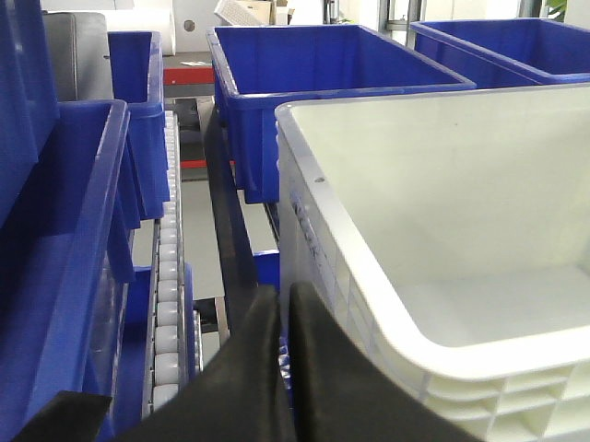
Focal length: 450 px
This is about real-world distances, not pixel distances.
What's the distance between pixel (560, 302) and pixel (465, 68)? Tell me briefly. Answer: roughly 0.50 m
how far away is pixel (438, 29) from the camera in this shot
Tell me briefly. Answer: It's 1.00 m away.
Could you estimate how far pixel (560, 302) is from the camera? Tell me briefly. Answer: It's about 0.49 m away.
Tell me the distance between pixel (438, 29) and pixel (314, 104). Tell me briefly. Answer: Approximately 0.74 m.
